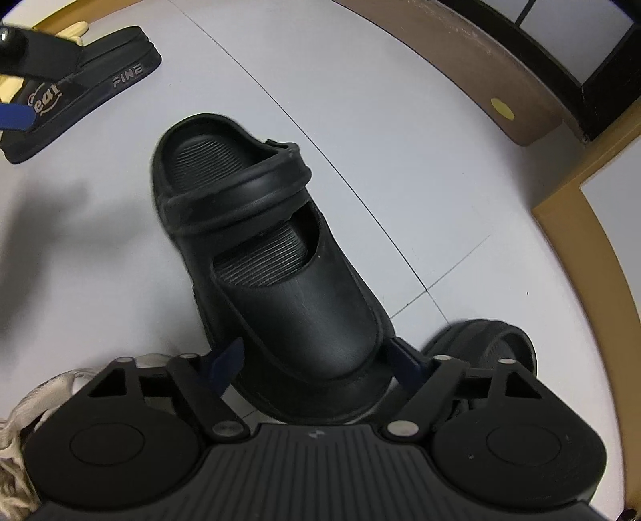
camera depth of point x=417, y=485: 3.9 centimeters.
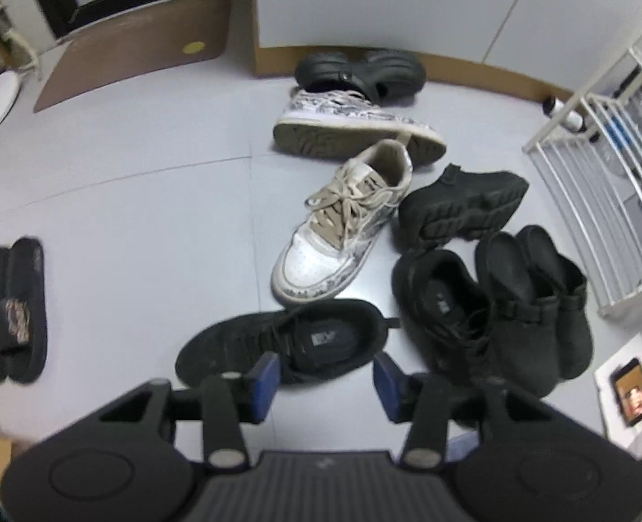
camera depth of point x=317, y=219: 45.2 centimeters.
